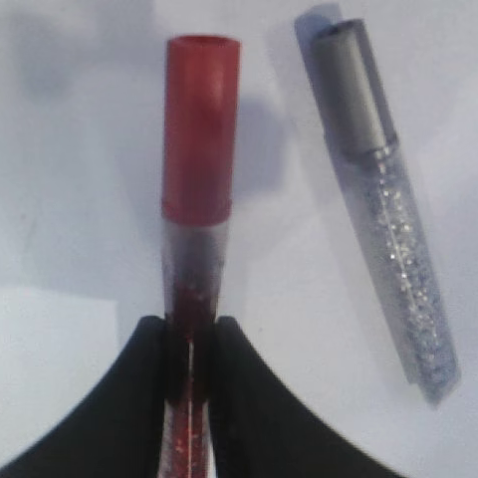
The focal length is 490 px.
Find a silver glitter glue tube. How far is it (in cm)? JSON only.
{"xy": [382, 190], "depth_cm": 12.7}
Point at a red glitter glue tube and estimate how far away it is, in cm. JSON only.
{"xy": [200, 149], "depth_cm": 8.7}
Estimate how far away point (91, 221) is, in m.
0.133
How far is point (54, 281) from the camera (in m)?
0.140
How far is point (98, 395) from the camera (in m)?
0.083
